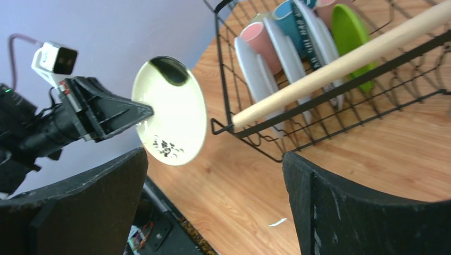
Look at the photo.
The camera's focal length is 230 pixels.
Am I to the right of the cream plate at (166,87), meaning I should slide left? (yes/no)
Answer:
Yes.
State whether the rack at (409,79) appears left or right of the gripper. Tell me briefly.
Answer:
The rack at (409,79) is positioned to the gripper's right.
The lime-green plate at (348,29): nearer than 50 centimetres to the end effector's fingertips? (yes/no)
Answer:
Yes.
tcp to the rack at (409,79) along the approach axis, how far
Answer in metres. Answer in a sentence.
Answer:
The axial distance from the jaws to the rack at (409,79) is 0.214 metres.
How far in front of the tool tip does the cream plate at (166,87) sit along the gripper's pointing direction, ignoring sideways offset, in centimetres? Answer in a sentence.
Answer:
The axial distance from the jaws to the cream plate at (166,87) is 17.1 centimetres.
